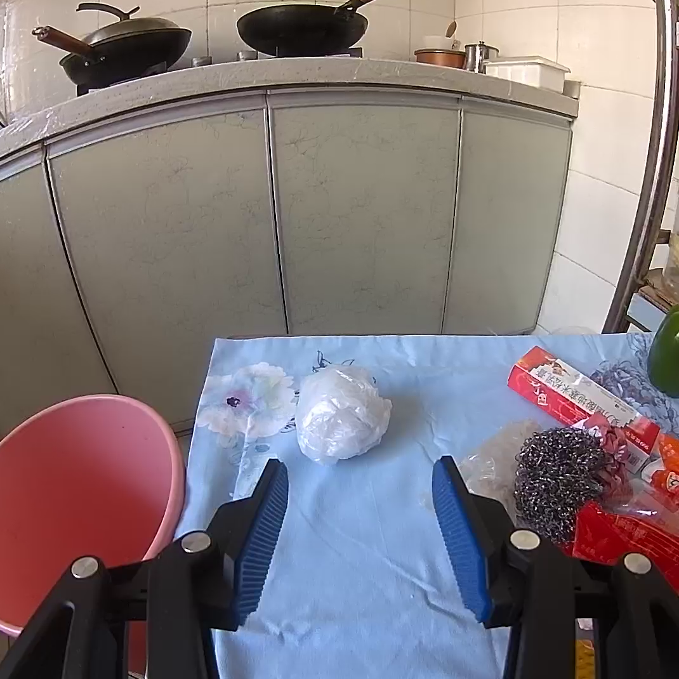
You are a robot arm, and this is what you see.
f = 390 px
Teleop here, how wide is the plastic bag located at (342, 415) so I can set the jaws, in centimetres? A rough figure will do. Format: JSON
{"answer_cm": 6}

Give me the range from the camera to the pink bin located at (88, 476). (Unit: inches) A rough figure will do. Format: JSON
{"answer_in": 13}

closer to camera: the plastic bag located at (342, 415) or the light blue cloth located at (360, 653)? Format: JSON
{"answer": "light blue cloth"}

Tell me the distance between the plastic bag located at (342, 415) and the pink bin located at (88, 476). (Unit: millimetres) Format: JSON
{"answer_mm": 291}

